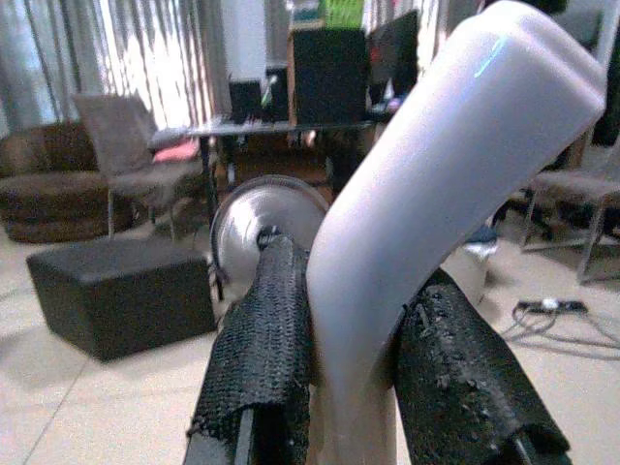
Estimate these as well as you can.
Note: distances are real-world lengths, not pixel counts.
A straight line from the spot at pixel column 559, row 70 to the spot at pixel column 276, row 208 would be 1187 mm long.
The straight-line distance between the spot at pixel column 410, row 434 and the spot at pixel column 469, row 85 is 59 mm.
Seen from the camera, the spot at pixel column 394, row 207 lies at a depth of 66 mm.
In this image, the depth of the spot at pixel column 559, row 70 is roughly 61 mm.
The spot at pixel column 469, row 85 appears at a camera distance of 63 mm.
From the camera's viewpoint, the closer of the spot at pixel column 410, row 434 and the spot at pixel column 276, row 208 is the spot at pixel column 410, row 434.
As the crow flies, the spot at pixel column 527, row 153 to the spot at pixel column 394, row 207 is 23 mm.
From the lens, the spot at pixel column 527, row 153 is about 64 mm away.
